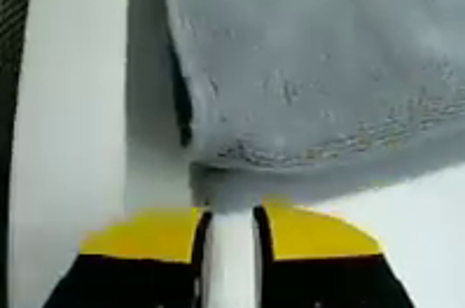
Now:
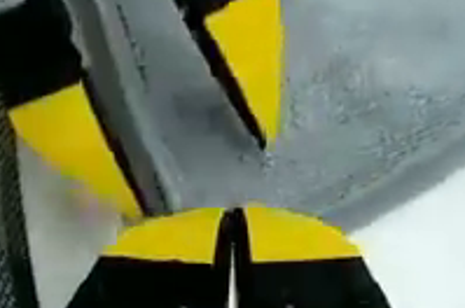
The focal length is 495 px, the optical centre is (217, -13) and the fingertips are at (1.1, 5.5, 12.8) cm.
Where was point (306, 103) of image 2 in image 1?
[343, 46]
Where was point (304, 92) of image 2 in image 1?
[344, 35]
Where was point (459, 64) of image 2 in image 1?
out of view
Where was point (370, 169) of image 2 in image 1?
[393, 129]
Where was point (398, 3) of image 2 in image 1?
out of view
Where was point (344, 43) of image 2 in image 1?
[389, 2]
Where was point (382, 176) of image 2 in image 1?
[402, 139]
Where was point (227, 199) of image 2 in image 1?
[249, 127]
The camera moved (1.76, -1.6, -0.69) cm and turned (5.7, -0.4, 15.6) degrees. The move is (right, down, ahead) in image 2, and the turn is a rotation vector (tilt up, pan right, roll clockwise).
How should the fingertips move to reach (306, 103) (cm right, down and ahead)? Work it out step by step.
Same point in image 1: (343, 46)
Lens distortion: small
With the camera's turn undone = (343, 46) rotated by (-5.7, 0.4, -15.6) degrees = (366, 59)
Disparity in x = 366 - 306 = 60 px
Pixels from centre = 366 - 217 = 149 px
Depth = (focal length × move right - pixels from centre × move ahead) / disparity = (495 × 1.76 - 149 × (-0.69)) / 60 = (871.2 - (-102.81)) / 60 = 974.01 / 60 = 16.2 cm
Right of the camera = (x - centre x) × depth / focal length = (306 - 217) × 16.2 / 495 = 2.9 cm
Down from the camera = (y - centre y) × depth / focal length = (103 - (-13)) × 16.2 / 495 = 3.8 cm
Offset = (right, down, depth) - fingertips = (2.9, 3.8, 16.2) - (1.1, 5.5, 12.8) = (1.8, -1.7, 3.4) cm
Between the fingers? no
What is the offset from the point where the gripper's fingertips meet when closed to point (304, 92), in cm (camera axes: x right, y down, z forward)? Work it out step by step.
Same point in image 1: (344, 35)
Lens distortion: small
With the camera's turn undone = (344, 35) rotated by (-5.7, 0.4, -15.6) degrees = (364, 48)
Disparity in x = 364 - 304 = 60 px
Pixels from centre = 364 - 217 = 147 px
Depth = (focal length × move right - pixels from centre × move ahead) / disparity = (495 × 1.76 - 147 × (-0.69)) / 60 = (871.2 - (-101.43)) / 60 = 972.63 / 60 = 16.2 cm
Right of the camera = (x - centre x) × depth / focal length = (304 - 217) × 16.2 / 495 = 2.8 cm
Down from the camera = (y - centre y) × depth / focal length = (92 - (-13)) × 16.2 / 495 = 3.4 cm
Offset = (right, down, depth) - fingertips = (2.8, 3.4, 16.2) - (1.1, 5.5, 12.8) = (1.7, -2.1, 3.4) cm
Between the fingers? no
